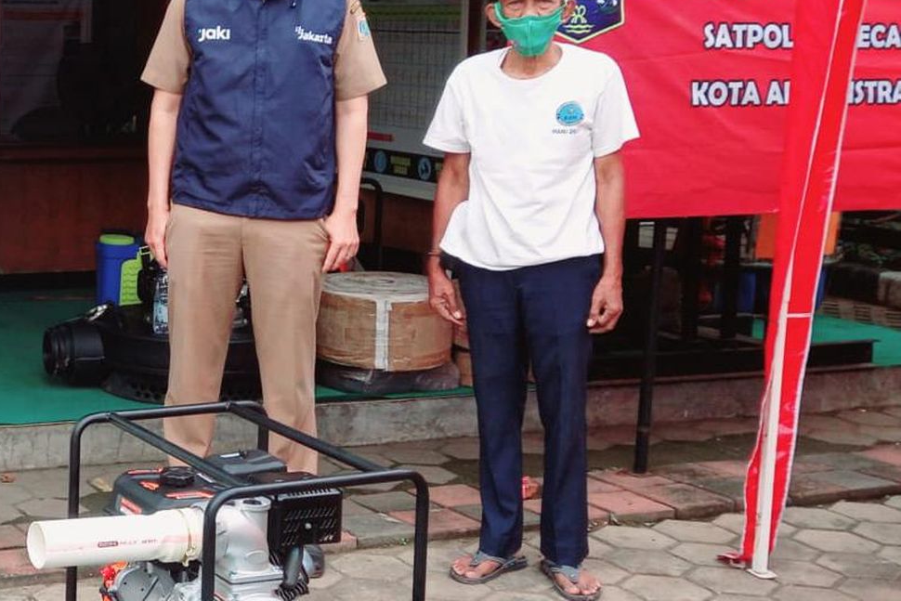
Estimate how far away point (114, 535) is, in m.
2.920
